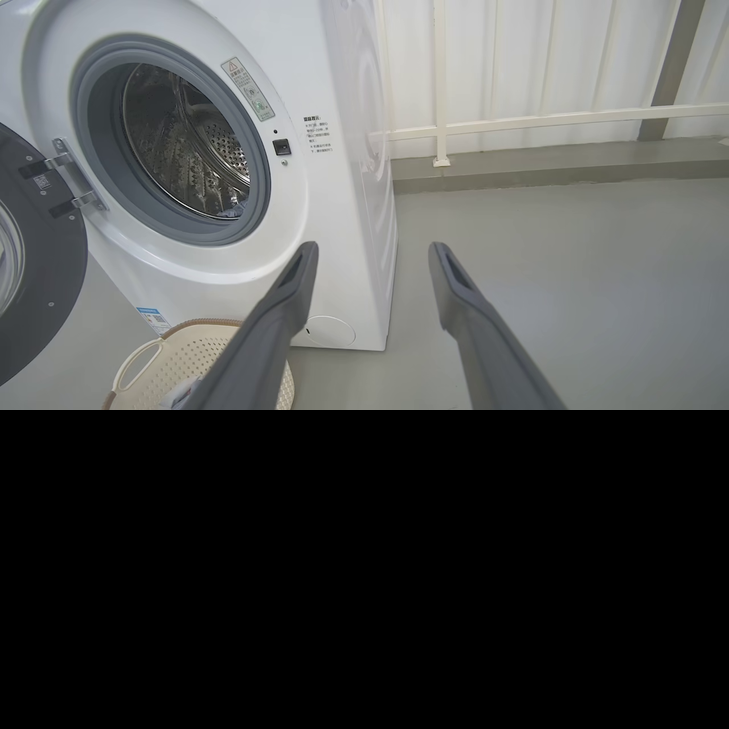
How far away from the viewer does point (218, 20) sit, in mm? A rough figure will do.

~300 millimeters

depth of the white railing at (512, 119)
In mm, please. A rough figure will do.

~1051 millimeters

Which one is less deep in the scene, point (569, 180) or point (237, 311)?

Point (237, 311)

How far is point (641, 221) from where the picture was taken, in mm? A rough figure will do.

~764 millimeters

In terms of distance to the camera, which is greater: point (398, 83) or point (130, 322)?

Point (398, 83)

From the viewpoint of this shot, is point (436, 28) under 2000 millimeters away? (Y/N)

Y

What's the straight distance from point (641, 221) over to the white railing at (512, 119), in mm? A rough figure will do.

~521 millimeters

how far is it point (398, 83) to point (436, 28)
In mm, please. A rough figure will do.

~224 millimeters

